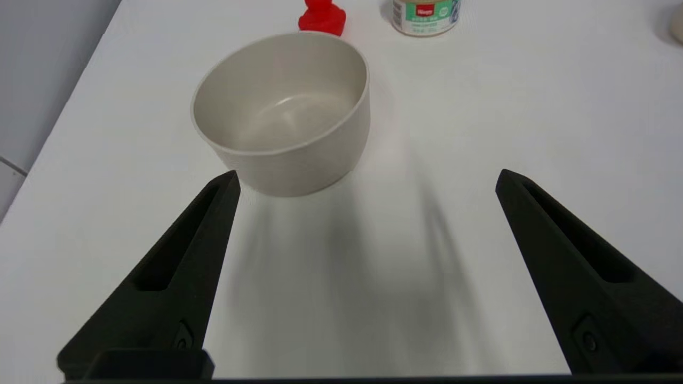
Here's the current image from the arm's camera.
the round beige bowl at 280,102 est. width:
10.8cm.
